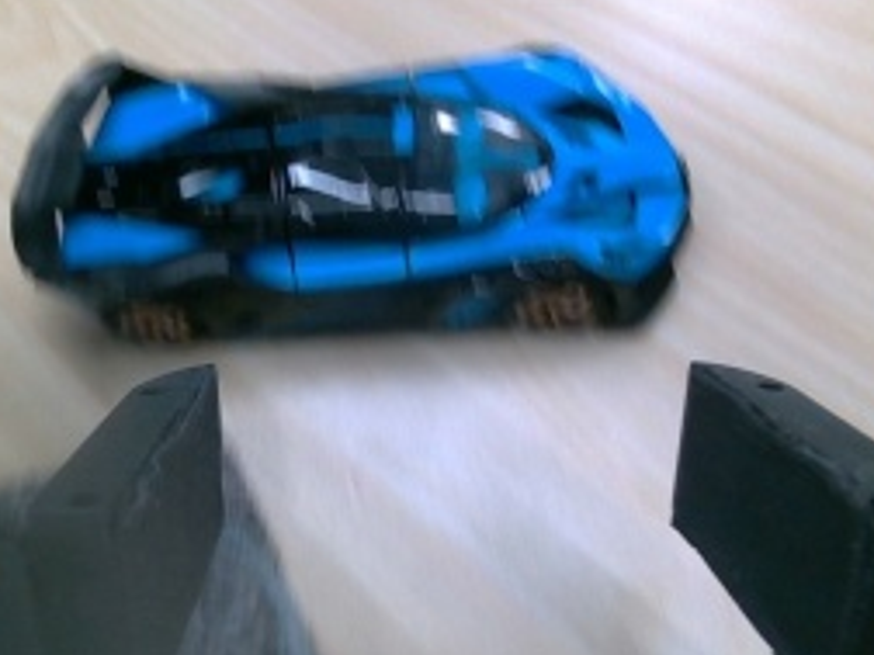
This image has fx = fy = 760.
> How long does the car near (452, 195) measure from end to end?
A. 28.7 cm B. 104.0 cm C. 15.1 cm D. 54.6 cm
C
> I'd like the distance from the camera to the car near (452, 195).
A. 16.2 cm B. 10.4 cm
A
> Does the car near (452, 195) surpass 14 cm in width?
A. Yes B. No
B
